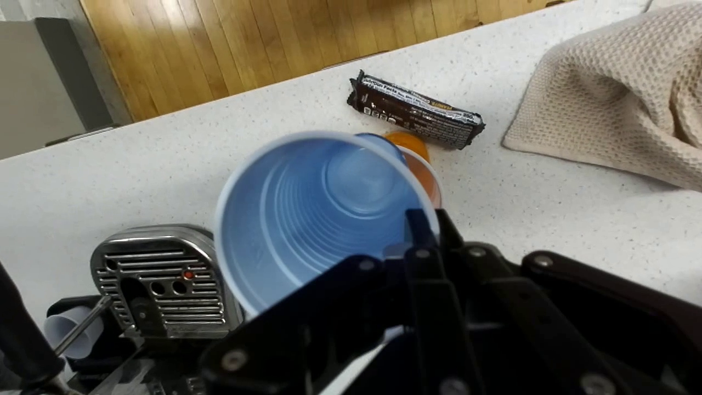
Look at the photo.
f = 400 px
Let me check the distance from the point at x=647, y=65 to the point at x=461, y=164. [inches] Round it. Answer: 6 inches
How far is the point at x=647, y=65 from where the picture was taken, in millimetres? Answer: 285 millimetres
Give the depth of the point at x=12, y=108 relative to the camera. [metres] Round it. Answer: 1.14 metres
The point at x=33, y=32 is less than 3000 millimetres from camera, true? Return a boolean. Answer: True
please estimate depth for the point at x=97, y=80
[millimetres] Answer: 1388 millimetres
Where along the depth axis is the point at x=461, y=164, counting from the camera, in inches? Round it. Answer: 16 inches
